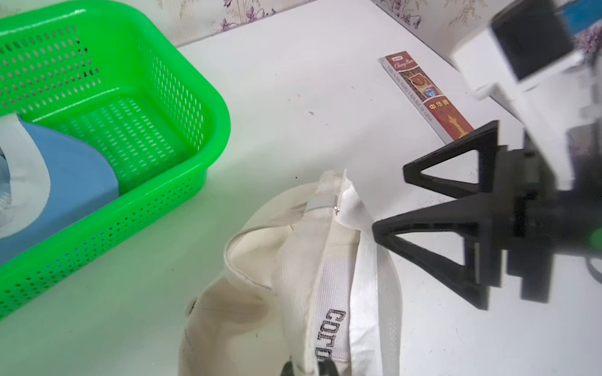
Operator: Measure how far the spot at (130, 28) and the spot at (25, 158) are from each other.
1) 18 cm
2) 4 cm
3) 2 cm
4) 8 cm
Robot: 1)
Operator: Guess how far the spot at (549, 77) is from the lens.
1) 14 cm
2) 10 cm
Robot: 1)
Operator: Tell me the distance from the viewpoint to the spot at (130, 28).
1) 37 cm
2) 74 cm
Robot: 1)
Operator: Depth to the spot at (328, 362), please.
1) 9 cm
2) 4 cm
3) 2 cm
4) 6 cm
Robot: 1)
Operator: Is it the case that the spot at (601, 161) is closer to the camera than the spot at (261, 104)?
1) No
2) Yes
Robot: 2)
